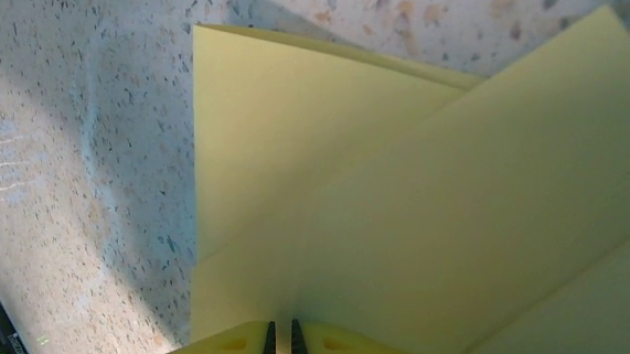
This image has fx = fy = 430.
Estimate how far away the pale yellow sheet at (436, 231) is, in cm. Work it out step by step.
Real size ≈ 3.0 cm
Edges: (387, 146), (495, 330)
Size in pixels = √((495 − 387)² + (330 − 146)²) = 213 px
Depth = focal length × real size / size in pixels = 430 × 3.0 / 213 = 6.1 cm
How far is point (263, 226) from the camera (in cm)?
8.9
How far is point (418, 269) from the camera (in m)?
0.07
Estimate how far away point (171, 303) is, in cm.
14.1
